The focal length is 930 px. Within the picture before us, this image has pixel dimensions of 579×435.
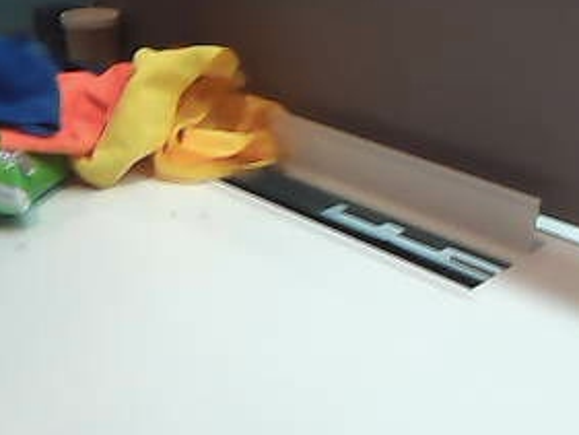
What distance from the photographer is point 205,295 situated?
81.6 centimetres

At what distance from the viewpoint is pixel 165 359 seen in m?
0.73

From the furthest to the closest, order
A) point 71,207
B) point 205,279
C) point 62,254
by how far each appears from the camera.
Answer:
1. point 71,207
2. point 62,254
3. point 205,279

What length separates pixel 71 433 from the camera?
2.161 feet

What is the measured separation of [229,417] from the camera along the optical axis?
2.175 ft

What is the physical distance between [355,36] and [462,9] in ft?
0.49

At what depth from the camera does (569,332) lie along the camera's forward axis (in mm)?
739

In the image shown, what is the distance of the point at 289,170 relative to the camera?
3.494 ft

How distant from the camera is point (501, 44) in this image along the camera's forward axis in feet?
2.76

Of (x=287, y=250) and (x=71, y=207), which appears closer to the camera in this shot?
(x=287, y=250)

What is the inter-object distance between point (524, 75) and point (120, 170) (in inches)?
17.41

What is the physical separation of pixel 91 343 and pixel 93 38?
631 millimetres

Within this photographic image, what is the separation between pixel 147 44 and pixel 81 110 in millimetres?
243

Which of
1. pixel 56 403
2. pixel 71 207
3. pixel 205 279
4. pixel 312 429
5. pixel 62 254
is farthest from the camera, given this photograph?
pixel 71 207

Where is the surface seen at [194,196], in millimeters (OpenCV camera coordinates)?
(-98, -22, 1008)

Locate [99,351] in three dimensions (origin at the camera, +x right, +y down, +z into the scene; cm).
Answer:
(-14.0, 9.9, 74.6)

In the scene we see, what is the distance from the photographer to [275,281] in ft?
2.73

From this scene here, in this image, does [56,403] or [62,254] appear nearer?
[56,403]

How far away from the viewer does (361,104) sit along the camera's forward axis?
39.68 inches

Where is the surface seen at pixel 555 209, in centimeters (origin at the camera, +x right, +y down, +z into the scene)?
(25.0, -0.6, 86.5)

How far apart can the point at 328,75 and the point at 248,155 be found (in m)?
0.13

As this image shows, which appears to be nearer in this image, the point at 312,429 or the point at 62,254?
the point at 312,429

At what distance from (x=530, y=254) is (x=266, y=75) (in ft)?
1.34
